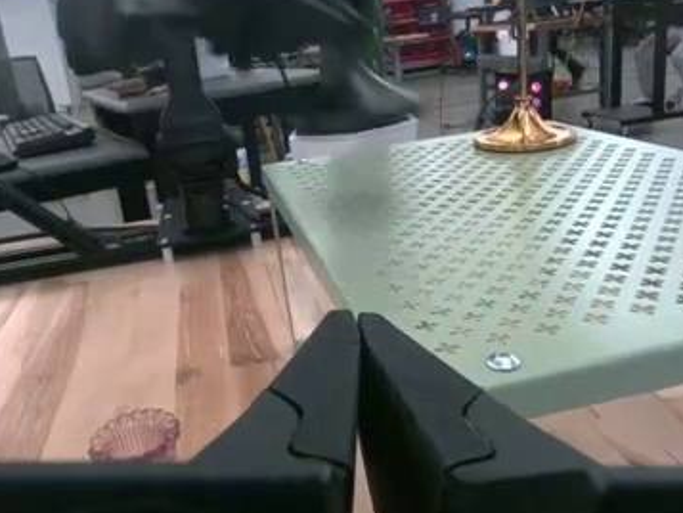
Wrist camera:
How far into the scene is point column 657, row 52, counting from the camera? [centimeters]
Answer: 450.5
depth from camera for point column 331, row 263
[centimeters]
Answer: 26.2
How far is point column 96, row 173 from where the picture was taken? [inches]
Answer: 41.5
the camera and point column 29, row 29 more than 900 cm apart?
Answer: nope
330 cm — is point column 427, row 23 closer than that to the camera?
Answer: nope
